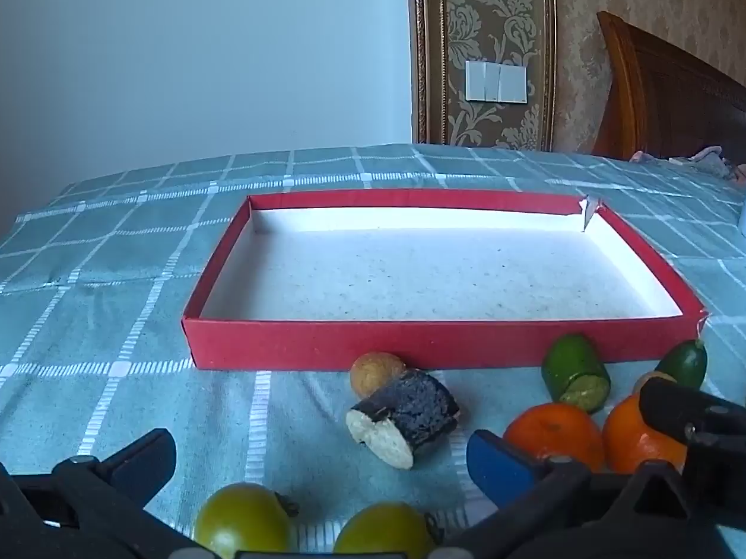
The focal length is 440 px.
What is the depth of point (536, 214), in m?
0.351
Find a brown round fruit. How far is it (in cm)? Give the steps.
Pixel: (372, 370)
Endpoints: (351, 385), (394, 356)
Size in pixels = √((394 − 351)² + (385 − 356)²) = 52 px
Actual size ≈ 2.4 cm
Depth = focal length × actual size ÷ size in pixels = 440 × 2.4 ÷ 52 = 20.3 cm
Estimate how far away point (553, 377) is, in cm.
19.1
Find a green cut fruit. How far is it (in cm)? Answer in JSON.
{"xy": [577, 379], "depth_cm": 17.8}
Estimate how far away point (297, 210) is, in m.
0.362
